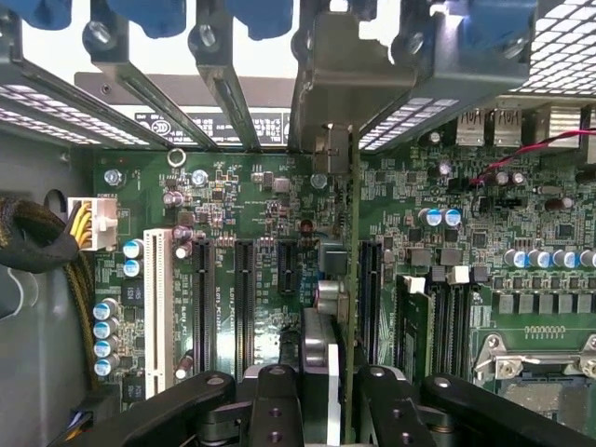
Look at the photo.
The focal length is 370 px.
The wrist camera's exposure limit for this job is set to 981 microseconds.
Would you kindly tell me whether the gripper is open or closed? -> The gripper appears to be closed around the card standing upright in the board.
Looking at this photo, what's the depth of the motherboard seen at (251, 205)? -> 18 centimeters
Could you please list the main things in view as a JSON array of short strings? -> ["green circuit board", "black gripper", "white expansion slot", "black expansion slots", "upright expansion card", "metal slot brackets", "capacitors", "white power connector", "bundled cables", "red wire", "metal computer case"]
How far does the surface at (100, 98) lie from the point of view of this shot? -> 10 centimeters
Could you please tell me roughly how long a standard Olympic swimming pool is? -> 50 metres
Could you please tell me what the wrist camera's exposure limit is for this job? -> The wrist camera's exposure limit is 981 microseconds.
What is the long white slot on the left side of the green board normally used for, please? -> It is normally used for plugging an expansion card into the computer.
